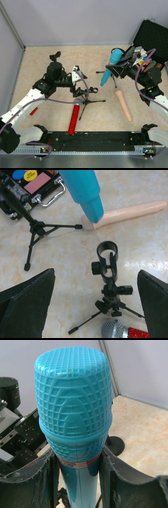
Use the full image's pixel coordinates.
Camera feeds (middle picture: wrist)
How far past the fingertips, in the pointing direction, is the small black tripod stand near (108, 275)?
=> ~1.0 inches
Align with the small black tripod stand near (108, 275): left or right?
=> Right
